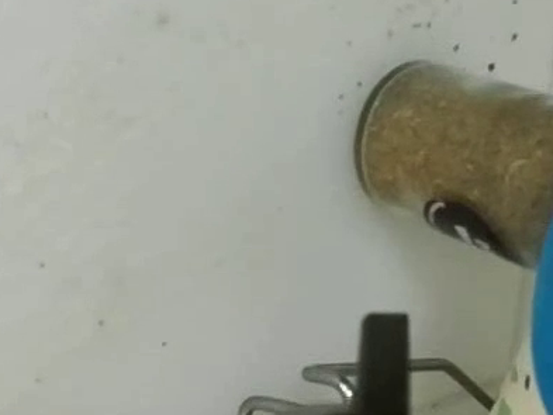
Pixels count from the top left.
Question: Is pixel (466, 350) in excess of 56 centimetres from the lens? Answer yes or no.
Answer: no

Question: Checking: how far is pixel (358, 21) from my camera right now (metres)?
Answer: about 0.269 metres

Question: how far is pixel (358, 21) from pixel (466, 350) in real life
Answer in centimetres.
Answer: about 12.1 centimetres

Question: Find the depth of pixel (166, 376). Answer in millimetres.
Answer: about 264 millimetres

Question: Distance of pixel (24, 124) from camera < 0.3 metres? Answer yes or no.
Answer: yes

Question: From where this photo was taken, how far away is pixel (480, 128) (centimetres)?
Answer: about 24.9 centimetres

